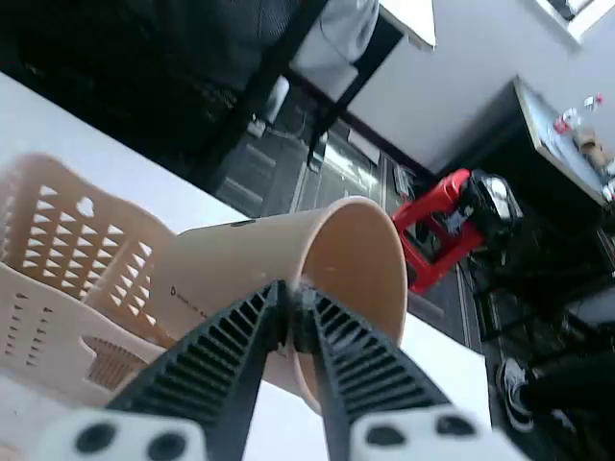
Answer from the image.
* **distant one of the point at column 496, row 355, the basket near column 57, row 250:** The point at column 496, row 355.
* **camera proximity the point at column 486, row 330 vs the point at column 51, row 284:** The point at column 51, row 284.
* **farther from camera (the point at column 122, row 36 vs the point at column 480, row 306):** The point at column 480, row 306.
* **farther item, the point at column 316, row 86 vs the point at column 310, row 310:** The point at column 316, row 86.
* **dist the point at column 480, row 306 to the basket near column 57, row 250:** 7.2 feet.
* **Euclidean the point at column 496, row 355–the point at column 316, row 86:** 5.2 feet.
